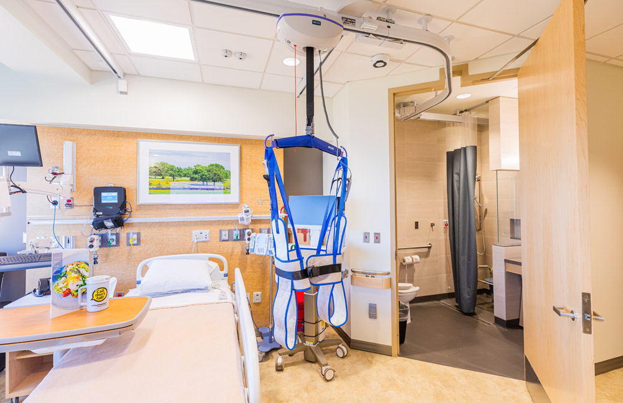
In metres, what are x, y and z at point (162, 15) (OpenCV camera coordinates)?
(-0.93, -1.17, 1.73)

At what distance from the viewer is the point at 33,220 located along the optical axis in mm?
2334

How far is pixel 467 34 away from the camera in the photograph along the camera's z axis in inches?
77.0

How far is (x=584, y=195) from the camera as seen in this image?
3.97 feet

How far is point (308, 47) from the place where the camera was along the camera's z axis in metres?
1.53

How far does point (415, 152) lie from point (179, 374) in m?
3.62

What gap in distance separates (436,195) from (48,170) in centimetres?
432

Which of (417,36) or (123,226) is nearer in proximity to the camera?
(417,36)

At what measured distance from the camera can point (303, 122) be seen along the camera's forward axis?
311 cm

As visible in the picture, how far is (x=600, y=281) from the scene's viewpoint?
7.23 ft

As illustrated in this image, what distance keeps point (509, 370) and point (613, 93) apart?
8.16 feet

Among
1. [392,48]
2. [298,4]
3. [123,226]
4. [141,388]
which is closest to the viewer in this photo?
[141,388]

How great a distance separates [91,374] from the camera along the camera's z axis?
1.18m

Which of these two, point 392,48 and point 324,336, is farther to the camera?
point 324,336

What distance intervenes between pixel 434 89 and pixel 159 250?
300cm

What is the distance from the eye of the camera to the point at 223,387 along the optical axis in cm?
112

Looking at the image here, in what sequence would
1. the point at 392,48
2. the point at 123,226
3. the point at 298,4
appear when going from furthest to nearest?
1. the point at 123,226
2. the point at 392,48
3. the point at 298,4

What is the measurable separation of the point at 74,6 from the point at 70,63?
69 cm

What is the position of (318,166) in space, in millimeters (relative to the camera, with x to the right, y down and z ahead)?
(79, -423, 3338)

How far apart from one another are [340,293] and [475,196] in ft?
8.77

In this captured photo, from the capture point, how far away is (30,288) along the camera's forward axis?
2.36m

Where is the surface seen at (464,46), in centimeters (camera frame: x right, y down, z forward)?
(118, -119, 212)
